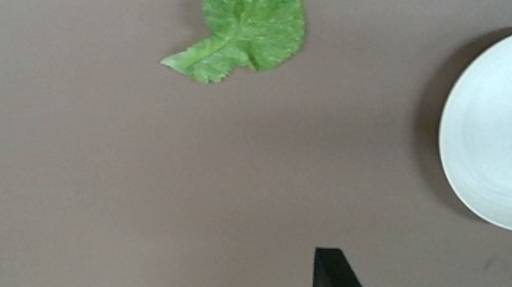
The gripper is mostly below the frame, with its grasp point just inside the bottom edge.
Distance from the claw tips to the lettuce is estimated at 438mm.
